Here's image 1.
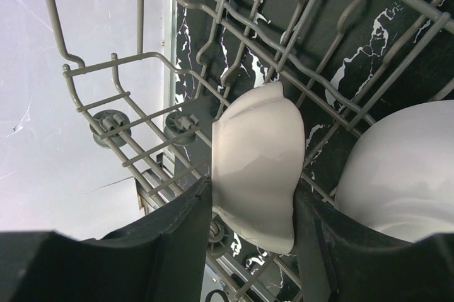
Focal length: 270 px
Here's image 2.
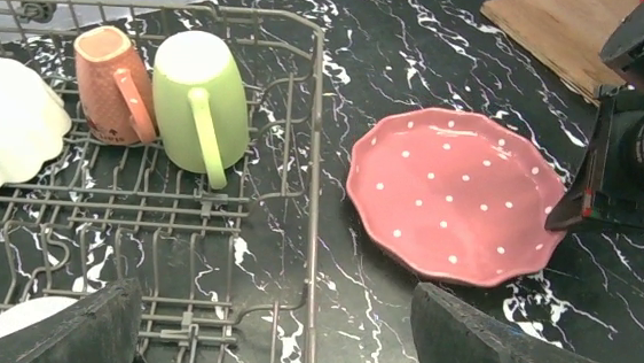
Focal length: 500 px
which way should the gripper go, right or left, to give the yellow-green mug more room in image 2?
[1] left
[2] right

2

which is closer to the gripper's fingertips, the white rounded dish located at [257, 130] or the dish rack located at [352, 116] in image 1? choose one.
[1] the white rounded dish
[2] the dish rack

1

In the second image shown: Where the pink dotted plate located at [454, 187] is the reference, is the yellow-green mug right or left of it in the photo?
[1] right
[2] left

2

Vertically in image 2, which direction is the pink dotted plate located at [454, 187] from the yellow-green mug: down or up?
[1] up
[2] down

2

